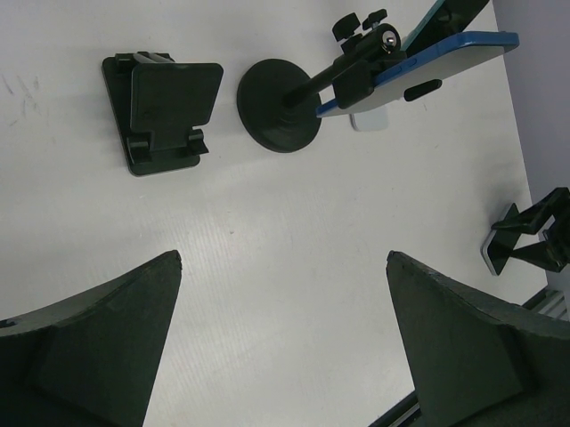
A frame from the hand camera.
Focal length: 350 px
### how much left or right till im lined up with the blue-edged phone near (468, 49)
10.7 cm right

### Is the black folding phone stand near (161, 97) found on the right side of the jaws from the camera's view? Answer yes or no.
No

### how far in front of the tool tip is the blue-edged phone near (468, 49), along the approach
About 12.3 cm

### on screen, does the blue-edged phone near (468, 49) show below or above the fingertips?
Above

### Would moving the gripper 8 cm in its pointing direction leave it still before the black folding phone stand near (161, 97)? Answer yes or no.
Yes

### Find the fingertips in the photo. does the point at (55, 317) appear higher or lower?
Lower

